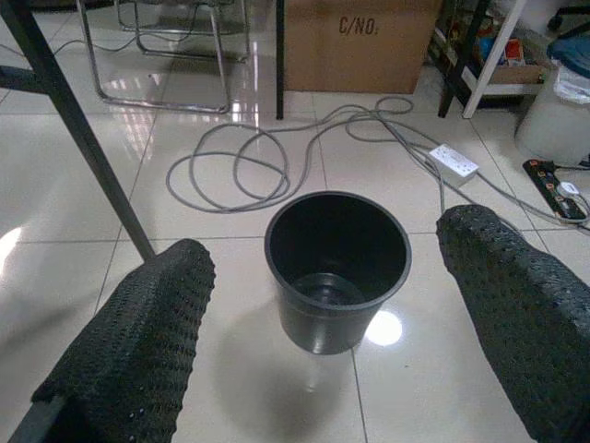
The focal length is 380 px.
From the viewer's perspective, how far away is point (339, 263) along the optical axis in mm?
856

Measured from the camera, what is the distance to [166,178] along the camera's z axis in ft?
3.561

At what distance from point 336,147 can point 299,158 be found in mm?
134

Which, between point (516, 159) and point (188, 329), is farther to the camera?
point (516, 159)

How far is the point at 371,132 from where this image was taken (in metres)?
1.259

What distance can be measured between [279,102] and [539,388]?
125.2 cm

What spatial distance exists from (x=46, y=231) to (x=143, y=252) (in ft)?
1.008

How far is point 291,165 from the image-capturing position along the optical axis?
44.94 inches

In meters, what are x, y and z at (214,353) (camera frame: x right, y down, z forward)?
(-0.174, 0.276, 0.784)

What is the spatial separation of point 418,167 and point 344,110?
0.352 metres

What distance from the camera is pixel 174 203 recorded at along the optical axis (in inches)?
40.51

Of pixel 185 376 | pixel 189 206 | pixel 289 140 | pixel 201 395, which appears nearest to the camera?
pixel 185 376

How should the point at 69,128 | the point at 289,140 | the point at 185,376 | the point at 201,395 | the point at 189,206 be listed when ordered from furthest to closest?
the point at 289,140 → the point at 189,206 → the point at 201,395 → the point at 69,128 → the point at 185,376

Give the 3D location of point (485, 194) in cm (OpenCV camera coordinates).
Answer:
(55.2, -7.9, 110.3)

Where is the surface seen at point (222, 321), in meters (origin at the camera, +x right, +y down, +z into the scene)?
(-0.165, 0.220, 0.827)

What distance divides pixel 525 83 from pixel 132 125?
1327 millimetres

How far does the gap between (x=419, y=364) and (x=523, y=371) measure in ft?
2.619

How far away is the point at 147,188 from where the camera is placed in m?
1.059

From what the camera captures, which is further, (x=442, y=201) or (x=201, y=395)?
(x=442, y=201)

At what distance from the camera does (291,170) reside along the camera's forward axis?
113.0 centimetres

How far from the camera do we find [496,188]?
1.117 meters

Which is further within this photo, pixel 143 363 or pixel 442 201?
pixel 442 201

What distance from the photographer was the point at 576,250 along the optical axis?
38.92 inches
